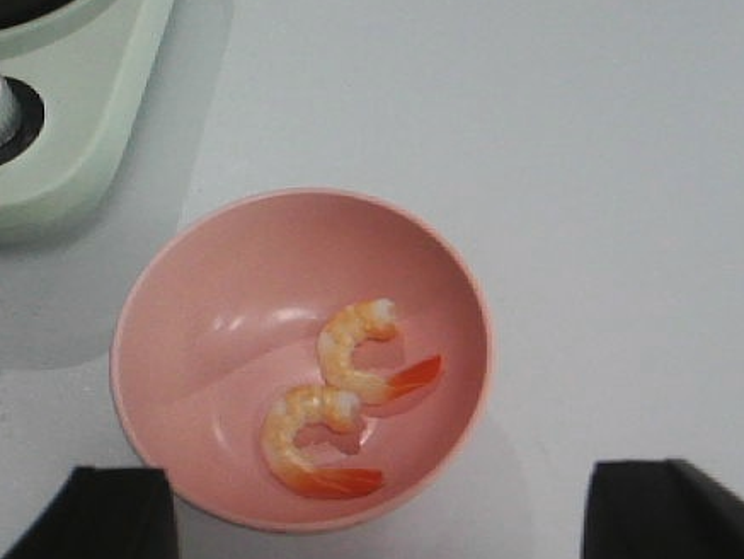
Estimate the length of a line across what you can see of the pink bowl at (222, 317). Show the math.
Actual size: about 13.3 cm
Opposite edges: (111, 360), (489, 360)
Size in the image = 489 - 111 = 378 px
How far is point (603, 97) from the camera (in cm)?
43.2
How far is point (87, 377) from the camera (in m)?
0.356
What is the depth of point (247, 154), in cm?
41.5
